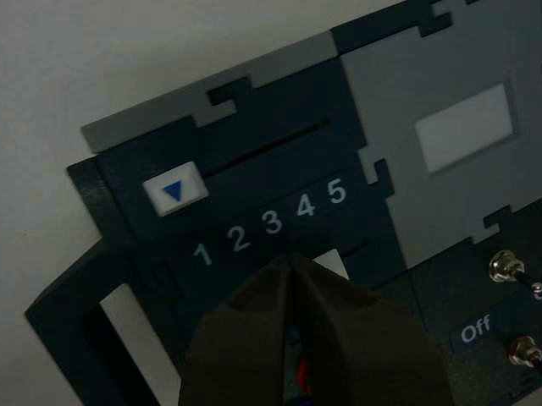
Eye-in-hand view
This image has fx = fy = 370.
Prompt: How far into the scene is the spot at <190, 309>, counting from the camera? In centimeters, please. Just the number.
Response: 14.5

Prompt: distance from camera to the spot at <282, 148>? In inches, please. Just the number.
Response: 5.7

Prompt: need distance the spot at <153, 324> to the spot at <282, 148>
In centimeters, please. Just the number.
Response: 8.5

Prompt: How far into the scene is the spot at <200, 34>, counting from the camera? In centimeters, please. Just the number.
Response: 13.7

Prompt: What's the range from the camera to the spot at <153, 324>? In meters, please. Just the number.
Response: 0.142

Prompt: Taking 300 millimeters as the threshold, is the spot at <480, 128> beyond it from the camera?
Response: no

